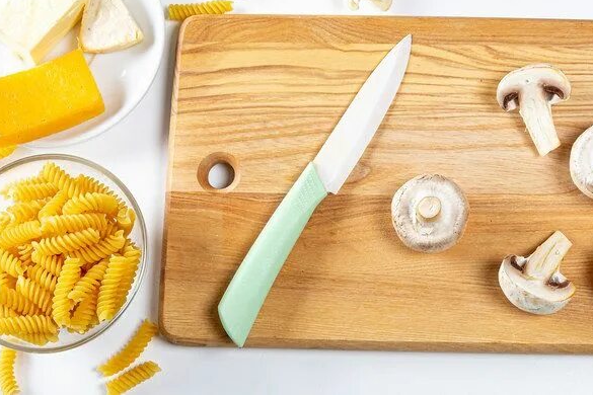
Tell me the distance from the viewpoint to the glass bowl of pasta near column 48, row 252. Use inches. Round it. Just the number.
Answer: 34
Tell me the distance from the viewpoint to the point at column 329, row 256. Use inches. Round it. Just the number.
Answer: 36
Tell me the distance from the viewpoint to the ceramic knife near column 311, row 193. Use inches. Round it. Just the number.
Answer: 35
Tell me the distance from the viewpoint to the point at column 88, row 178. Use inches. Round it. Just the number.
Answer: 35
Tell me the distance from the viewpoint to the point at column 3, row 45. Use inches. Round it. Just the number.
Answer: 36
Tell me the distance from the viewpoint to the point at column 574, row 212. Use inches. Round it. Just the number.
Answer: 36
